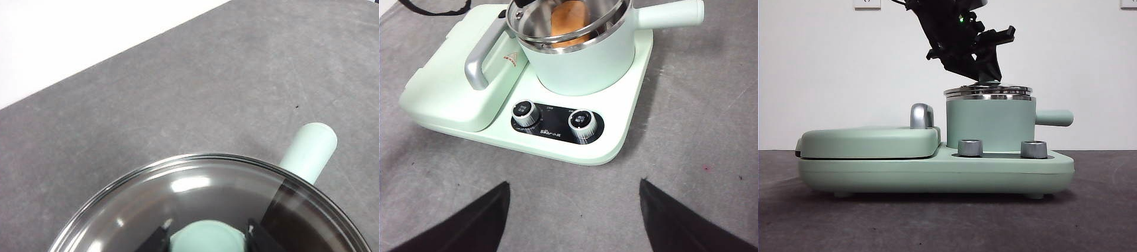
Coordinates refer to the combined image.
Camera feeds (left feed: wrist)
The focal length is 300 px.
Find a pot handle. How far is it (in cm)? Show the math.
Position in the image: (309, 151)
Edges: (293, 140), (328, 160)
Span in the image = √((328 − 293)² + (160 − 140)²) = 40 px
Physical span ≈ 3.2 cm
Distance = focal length × physical span ÷ span in the image = 300 × 3.2 ÷ 40 = 24.0 cm
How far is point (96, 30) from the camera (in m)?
0.454
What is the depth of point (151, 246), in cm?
10.5
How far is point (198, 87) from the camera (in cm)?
44.8
